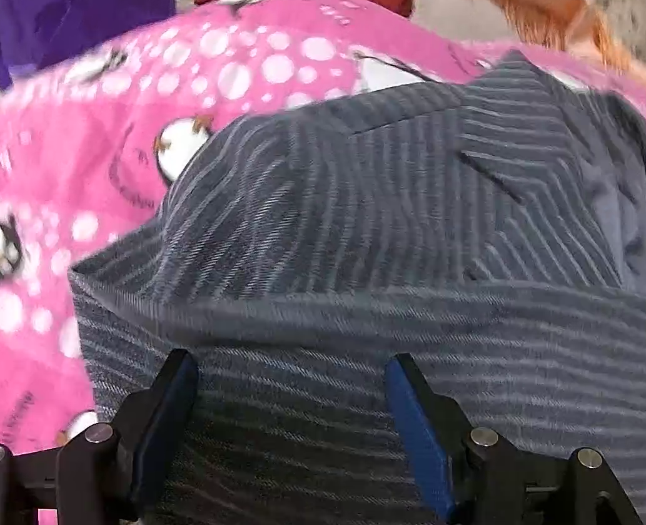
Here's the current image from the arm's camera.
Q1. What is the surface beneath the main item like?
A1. It is a bright pink fabric with white dots and small cartoon-like figures printed on it.

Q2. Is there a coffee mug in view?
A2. No, there isn't one.

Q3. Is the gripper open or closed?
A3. The gripper is open, with a wide gap between its two fingers.

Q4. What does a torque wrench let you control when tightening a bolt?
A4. How much turning force is applied.

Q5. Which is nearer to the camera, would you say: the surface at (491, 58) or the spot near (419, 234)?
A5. spot near (419, 234)

